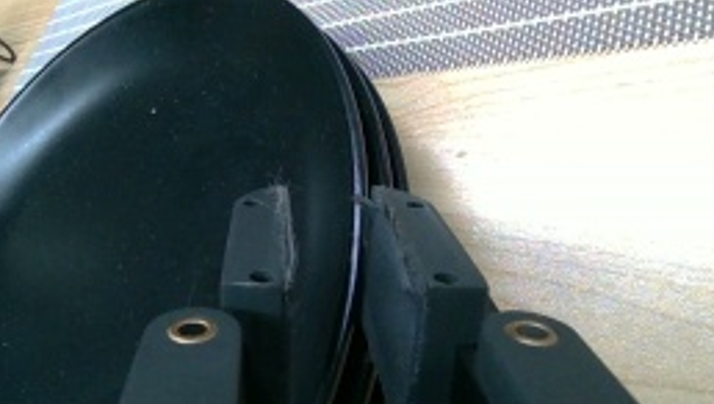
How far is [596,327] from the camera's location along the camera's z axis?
5.07 inches

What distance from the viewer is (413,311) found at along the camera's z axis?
77 millimetres

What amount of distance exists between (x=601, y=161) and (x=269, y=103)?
8.8 centimetres

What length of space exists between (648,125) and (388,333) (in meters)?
0.09

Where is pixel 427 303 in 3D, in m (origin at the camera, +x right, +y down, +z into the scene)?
(0.008, 0.012, 0.075)

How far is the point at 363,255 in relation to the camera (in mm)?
103

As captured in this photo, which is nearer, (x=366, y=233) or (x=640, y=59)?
(x=366, y=233)

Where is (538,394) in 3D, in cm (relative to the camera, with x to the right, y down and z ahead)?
(1.8, 2.0, 6.3)

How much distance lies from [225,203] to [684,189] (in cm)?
11.7

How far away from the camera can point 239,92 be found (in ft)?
0.61

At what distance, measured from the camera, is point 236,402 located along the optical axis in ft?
0.19

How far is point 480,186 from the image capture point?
6.17 inches

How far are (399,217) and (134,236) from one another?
136mm

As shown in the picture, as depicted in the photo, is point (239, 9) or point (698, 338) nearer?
point (698, 338)

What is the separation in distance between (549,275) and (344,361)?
0.06 meters

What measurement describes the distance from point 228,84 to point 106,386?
0.340 ft

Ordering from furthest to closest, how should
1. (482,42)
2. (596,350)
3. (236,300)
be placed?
(482,42), (596,350), (236,300)

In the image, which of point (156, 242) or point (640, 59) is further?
point (156, 242)

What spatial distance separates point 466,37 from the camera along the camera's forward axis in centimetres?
18.0

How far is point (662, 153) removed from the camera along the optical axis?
13.8 cm

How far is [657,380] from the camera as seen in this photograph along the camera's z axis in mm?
120

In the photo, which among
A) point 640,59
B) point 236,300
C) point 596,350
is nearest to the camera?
point 236,300

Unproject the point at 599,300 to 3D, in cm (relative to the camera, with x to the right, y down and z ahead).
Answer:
(4.9, 2.0, 13.1)
